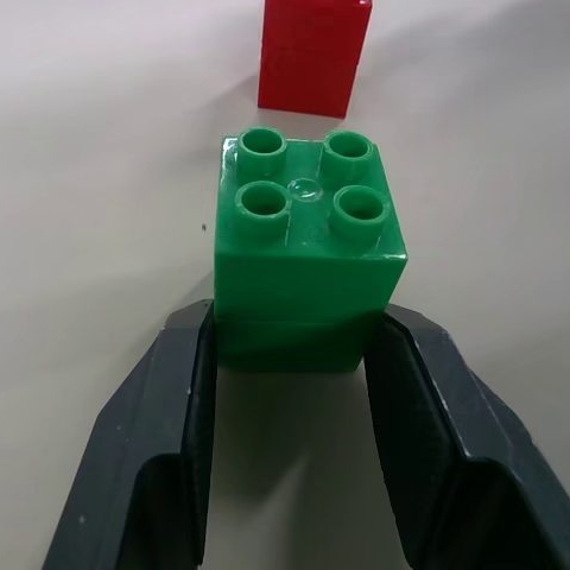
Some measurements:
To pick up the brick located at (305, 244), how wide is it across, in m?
0.032 m
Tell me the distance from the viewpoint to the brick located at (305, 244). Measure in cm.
8.0 cm
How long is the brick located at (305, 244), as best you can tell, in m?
0.049 m
